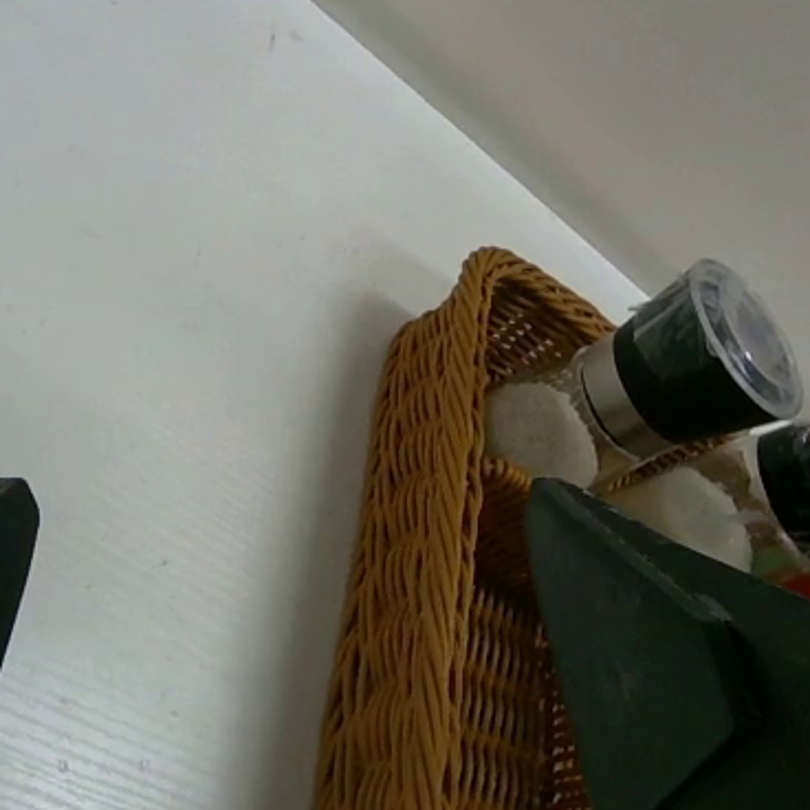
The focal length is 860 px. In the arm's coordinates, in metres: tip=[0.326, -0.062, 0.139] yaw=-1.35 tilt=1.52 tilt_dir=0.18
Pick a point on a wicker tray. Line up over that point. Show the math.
Wicker tray: at (447, 793)
Going straight down, the gripper lands at: (1, 681)
Error right in the picture ≈ 0.106 m
Error up in the picture ≈ -0.024 m
Picture right, in the arm's axes = (cos(yaw), sin(yaw)) = (cos(-1.35), sin(-1.35)) = (0.219, -0.976)
Picture up, in the arm's axes = (-sin(yaw), cos(yaw)) = (0.976, 0.219)
Move = error right · picture right + error up · picture up = 0.106 · (0.219, -0.976) + (-0.024) · (0.976, 0.219) = (0.000, -0.109) m
New position = tip + move = (0.326, -0.062) + (0.000, -0.109) = (0.326, -0.171) m
Length of the move = √(0.000² + (-0.109)²) = 0.109 m
Lined up before moving (within 0.02 m)? 0.109 ≥ 0.02, so no
